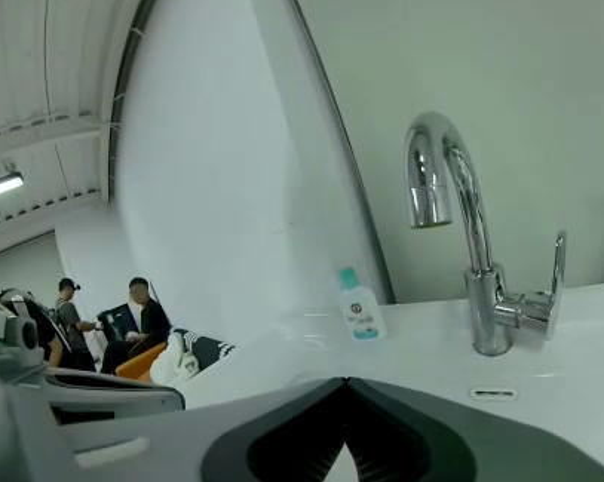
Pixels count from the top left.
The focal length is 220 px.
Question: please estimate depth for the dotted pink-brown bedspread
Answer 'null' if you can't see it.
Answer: null

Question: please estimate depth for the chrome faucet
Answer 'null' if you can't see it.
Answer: 18.6 cm

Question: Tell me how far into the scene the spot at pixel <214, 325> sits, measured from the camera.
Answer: 105.4 cm

